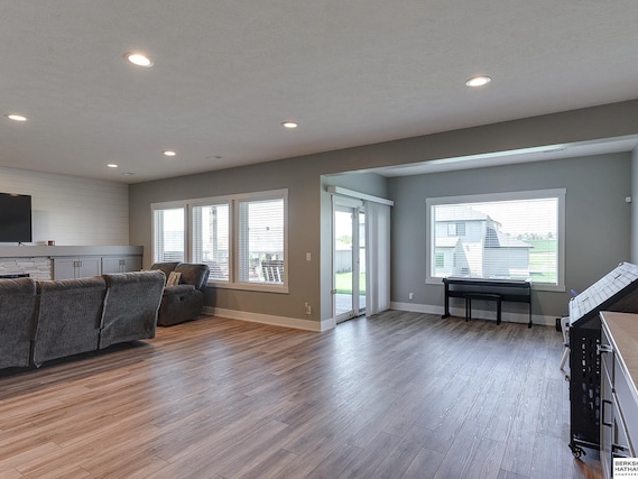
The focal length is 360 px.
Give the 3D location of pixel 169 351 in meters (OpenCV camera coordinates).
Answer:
(-1.80, 1.36, 4.48)

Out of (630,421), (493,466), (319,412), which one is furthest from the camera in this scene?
(319,412)

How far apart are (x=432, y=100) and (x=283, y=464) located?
10.2 ft

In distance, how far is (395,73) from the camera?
277 cm

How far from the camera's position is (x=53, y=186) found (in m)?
7.02

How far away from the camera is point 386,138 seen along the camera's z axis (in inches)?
178

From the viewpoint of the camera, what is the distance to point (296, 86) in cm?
304

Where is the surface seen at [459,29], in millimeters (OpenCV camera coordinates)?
(857, -1279, 2178)

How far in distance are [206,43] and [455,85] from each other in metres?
1.94

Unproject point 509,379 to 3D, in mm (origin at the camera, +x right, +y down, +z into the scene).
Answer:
(1846, 1356, 3431)

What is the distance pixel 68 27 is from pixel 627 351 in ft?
11.1

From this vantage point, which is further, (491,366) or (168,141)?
(168,141)

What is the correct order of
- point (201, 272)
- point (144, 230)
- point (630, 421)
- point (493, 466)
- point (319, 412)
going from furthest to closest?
point (144, 230)
point (201, 272)
point (319, 412)
point (493, 466)
point (630, 421)

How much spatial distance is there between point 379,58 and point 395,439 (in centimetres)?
263

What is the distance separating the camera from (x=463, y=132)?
4.07 meters

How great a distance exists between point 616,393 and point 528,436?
95 cm

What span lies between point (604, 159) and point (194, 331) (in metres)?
6.69

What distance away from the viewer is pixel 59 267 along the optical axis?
6.67 meters

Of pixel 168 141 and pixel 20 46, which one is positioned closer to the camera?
pixel 20 46

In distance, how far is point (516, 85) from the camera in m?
2.93

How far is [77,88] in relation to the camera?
311 centimetres

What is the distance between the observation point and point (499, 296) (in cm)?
576

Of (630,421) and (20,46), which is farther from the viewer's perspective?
(20,46)
